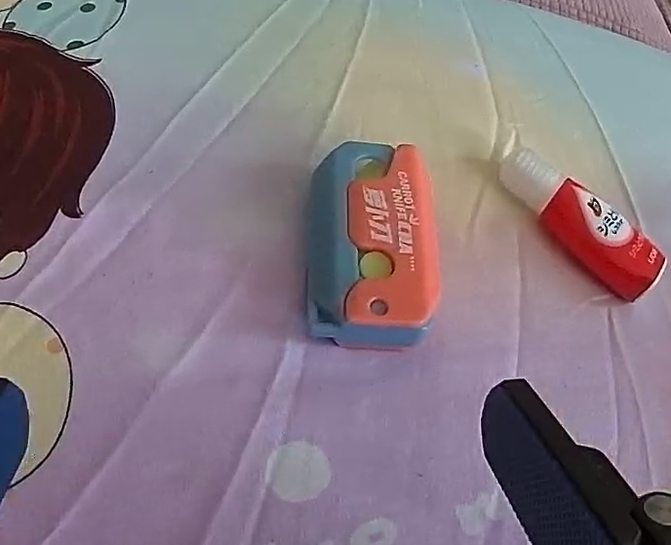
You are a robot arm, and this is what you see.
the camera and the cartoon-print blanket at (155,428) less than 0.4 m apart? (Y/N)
Y
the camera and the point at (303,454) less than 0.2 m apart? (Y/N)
Y
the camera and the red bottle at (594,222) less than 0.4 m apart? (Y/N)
Y
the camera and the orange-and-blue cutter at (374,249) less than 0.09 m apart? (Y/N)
N
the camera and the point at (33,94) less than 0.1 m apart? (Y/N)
N
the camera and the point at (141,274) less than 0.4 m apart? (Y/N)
Y
